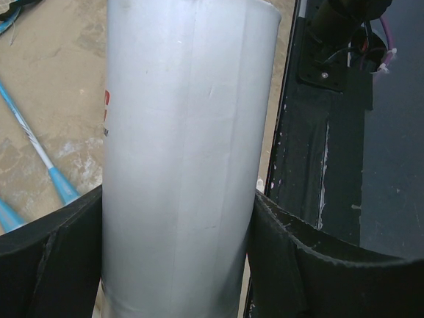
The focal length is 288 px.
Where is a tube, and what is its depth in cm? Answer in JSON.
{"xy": [189, 135], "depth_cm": 8.5}
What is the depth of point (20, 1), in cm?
39.6
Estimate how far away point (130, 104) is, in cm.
8.8
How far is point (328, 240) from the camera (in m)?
0.080
